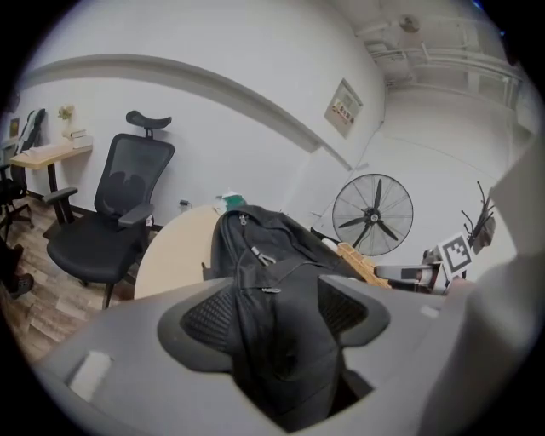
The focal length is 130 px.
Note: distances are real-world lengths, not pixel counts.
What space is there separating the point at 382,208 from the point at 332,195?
74.9cm

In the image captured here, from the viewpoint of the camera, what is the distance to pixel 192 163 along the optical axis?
0.927 meters

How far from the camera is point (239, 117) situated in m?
0.893

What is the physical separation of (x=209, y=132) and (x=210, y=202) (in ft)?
2.062

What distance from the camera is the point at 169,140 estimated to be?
75.3 cm

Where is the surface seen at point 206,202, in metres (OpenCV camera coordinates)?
(-0.656, -0.140, 1.147)

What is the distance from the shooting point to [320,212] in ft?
5.680

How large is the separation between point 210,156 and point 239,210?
3.028 feet

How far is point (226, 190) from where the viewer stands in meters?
1.179

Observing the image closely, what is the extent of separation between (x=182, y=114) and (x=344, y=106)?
1552 mm

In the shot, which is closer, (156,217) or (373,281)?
(373,281)

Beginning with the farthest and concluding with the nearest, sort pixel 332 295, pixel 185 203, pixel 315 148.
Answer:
pixel 315 148
pixel 185 203
pixel 332 295

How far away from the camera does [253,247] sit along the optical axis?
26.7 centimetres

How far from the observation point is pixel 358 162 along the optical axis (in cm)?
150.7

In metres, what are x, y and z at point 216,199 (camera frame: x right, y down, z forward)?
(-0.252, -0.074, 0.527)

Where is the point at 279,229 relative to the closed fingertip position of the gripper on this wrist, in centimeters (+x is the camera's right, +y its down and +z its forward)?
(0.9, -1.0, 32.4)

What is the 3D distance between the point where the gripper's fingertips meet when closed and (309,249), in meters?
0.311

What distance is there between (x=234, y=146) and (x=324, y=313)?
3.993 feet

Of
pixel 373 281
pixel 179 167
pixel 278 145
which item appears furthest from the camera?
pixel 278 145

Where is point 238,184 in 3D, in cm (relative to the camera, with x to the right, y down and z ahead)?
(-35.5, -31.4, 119.7)

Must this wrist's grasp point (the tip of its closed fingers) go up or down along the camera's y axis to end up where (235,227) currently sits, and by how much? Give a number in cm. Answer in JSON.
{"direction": "up", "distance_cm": 2.9}

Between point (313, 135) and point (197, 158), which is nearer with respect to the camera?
point (197, 158)

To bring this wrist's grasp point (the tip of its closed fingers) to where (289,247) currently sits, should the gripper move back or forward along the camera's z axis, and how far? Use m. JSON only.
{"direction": "forward", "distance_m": 0.308}

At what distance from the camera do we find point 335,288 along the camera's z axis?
64mm

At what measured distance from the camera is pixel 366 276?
43.5cm

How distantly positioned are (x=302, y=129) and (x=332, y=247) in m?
1.143

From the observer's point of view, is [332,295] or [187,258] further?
[187,258]
